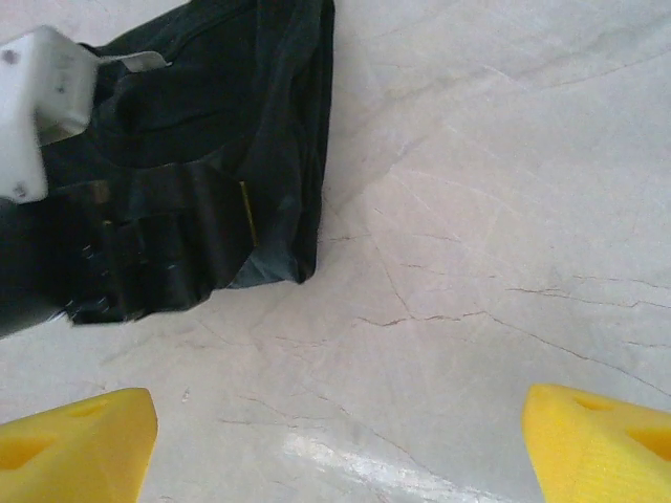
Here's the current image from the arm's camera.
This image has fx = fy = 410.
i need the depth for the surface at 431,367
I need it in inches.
The estimated depth of the surface at 431,367 from the camera is 8.1 in.
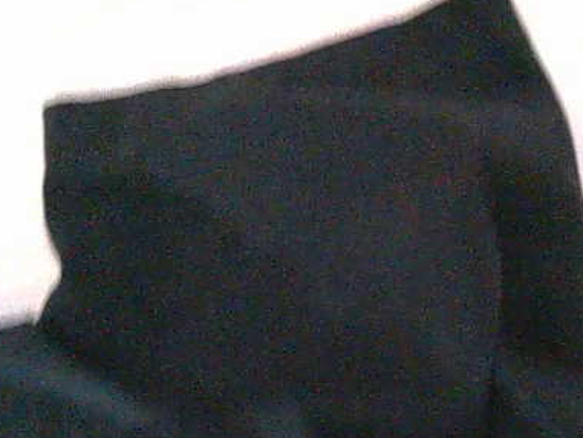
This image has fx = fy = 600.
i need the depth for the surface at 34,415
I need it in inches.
The estimated depth of the surface at 34,415 from the camera is 7.7 in.
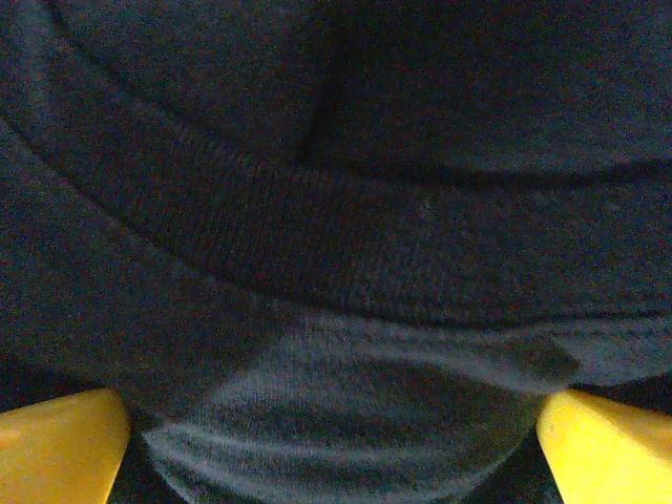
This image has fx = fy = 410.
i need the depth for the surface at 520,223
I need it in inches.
The estimated depth of the surface at 520,223 from the camera is 2.8 in.
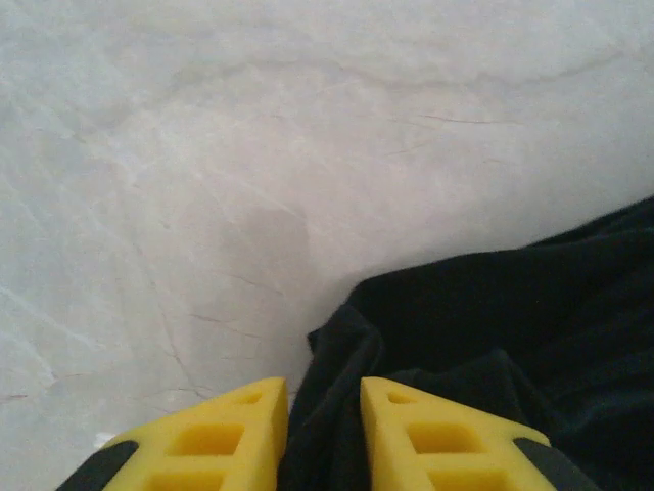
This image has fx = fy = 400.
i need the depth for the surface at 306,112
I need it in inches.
The estimated depth of the surface at 306,112 from the camera is 5.6 in.
